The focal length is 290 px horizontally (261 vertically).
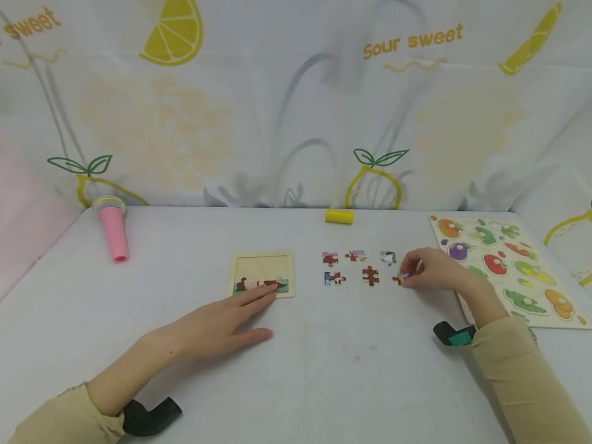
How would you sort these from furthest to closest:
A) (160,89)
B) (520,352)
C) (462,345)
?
(160,89)
(462,345)
(520,352)

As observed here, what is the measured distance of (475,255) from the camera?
530mm

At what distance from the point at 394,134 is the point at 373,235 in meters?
0.229

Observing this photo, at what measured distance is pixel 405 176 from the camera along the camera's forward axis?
0.603 m

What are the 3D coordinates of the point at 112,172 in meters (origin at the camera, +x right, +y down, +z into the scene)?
(-0.341, -0.104, 0.610)

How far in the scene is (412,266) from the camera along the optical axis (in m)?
0.507

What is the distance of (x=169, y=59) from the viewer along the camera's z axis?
0.466 m

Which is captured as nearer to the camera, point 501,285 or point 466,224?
point 501,285

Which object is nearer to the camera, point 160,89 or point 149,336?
point 149,336

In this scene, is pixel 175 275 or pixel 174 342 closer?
pixel 174 342

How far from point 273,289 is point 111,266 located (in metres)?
0.273

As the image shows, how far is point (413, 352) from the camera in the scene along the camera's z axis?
15.96 inches

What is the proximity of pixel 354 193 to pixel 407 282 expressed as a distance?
257 millimetres

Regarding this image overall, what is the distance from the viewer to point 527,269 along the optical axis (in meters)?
0.496

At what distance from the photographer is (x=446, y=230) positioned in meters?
0.587

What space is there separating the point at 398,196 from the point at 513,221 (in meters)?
0.271

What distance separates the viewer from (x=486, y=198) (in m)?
0.624

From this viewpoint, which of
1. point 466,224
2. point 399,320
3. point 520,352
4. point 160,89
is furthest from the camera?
point 466,224

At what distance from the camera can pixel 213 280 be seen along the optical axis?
1.676 feet

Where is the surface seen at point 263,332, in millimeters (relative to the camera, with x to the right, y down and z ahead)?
(-44, 174, 423)

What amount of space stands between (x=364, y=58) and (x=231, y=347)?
508 mm

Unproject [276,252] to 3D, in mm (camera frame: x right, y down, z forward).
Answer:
(-35, 64, 558)

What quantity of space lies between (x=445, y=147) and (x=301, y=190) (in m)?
0.319
